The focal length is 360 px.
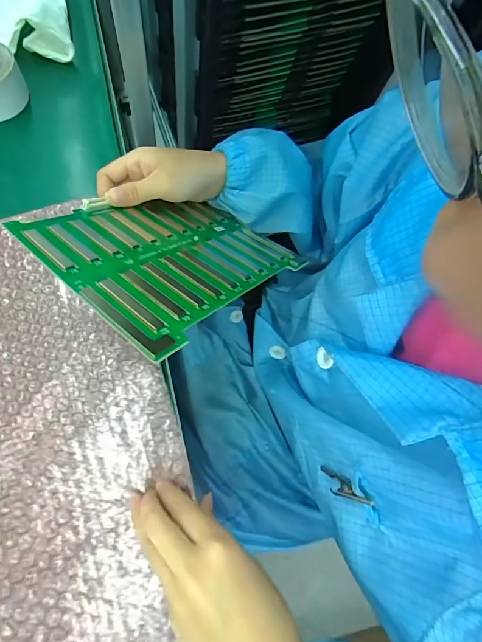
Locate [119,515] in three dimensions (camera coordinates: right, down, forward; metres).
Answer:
(-0.100, 0.147, 0.307)

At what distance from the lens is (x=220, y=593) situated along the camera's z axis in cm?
24.3

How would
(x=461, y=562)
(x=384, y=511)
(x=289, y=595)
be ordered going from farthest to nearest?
(x=289, y=595) > (x=384, y=511) > (x=461, y=562)

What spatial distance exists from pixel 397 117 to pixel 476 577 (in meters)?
0.266

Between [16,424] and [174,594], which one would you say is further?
[16,424]

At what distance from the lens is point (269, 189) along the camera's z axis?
327mm

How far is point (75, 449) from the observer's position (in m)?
0.306

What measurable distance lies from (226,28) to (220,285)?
0.277m

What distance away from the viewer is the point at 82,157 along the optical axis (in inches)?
14.42

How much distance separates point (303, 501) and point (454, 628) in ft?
0.864

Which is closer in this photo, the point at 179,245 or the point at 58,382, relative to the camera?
the point at 179,245

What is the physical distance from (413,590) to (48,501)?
0.821 feet

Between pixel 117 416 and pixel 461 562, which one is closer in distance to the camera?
pixel 461 562

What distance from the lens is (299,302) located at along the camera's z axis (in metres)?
0.425

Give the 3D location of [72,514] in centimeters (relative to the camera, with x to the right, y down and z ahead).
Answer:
(-13.6, 14.6, 29.9)

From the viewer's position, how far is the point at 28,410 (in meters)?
0.304

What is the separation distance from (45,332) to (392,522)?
29.8cm

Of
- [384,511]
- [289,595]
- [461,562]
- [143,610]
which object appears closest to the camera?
[461,562]

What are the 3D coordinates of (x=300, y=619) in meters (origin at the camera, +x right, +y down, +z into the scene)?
(0.115, 0.660, 1.003)

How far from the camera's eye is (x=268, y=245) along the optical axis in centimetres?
32.7

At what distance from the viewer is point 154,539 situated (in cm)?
25.5

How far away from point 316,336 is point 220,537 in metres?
0.171

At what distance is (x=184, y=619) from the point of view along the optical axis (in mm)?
240
